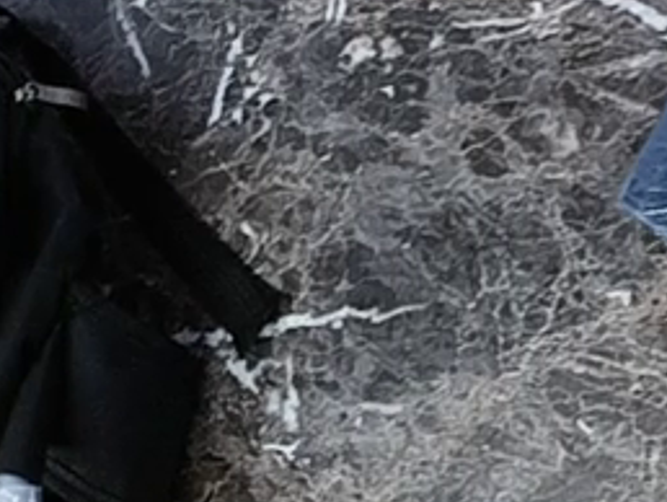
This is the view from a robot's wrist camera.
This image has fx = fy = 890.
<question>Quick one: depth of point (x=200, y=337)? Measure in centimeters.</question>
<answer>roughly 36.2 centimeters</answer>
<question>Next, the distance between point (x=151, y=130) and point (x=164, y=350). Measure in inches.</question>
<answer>roughly 4.5 inches</answer>
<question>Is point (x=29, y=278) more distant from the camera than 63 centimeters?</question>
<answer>no</answer>
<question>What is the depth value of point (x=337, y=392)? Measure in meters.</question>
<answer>roughly 0.314 meters</answer>
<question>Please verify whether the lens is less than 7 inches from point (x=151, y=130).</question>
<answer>no</answer>
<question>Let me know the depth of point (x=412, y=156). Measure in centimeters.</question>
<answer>roughly 30.4 centimeters</answer>
